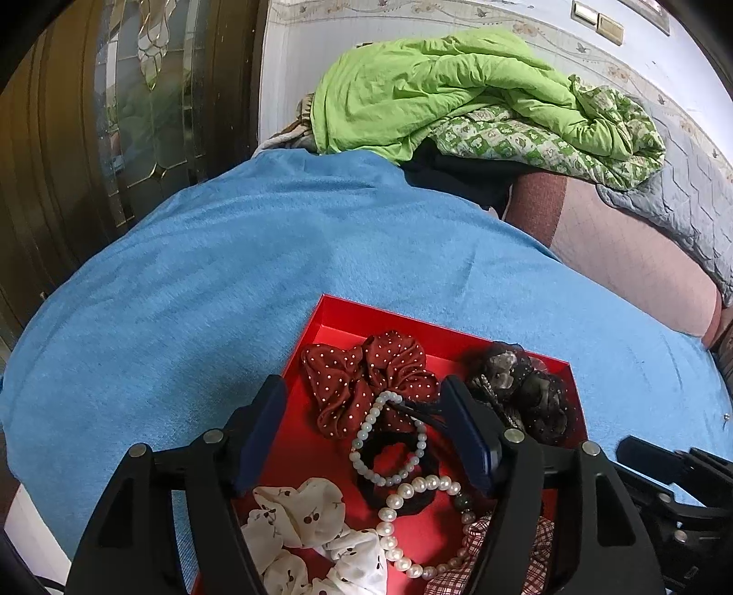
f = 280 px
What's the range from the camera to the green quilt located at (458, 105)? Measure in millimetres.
453
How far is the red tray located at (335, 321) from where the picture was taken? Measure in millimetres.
225
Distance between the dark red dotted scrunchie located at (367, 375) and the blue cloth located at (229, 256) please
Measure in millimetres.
207
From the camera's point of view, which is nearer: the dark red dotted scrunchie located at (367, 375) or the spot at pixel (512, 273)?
dark red dotted scrunchie located at (367, 375)
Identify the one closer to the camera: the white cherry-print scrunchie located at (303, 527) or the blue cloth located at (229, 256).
white cherry-print scrunchie
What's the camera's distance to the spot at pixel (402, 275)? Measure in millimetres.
307
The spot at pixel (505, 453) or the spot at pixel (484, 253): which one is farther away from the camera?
spot at pixel (484, 253)
